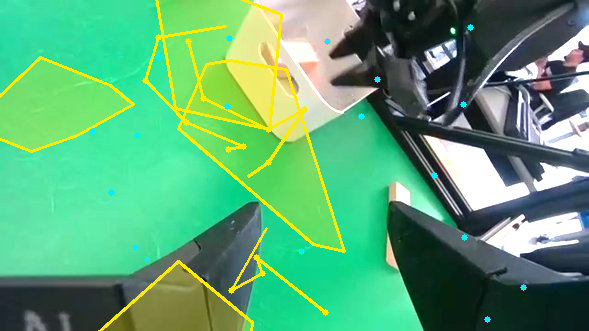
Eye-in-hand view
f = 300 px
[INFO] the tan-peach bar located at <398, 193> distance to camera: 16.6 in
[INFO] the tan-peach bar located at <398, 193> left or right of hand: right
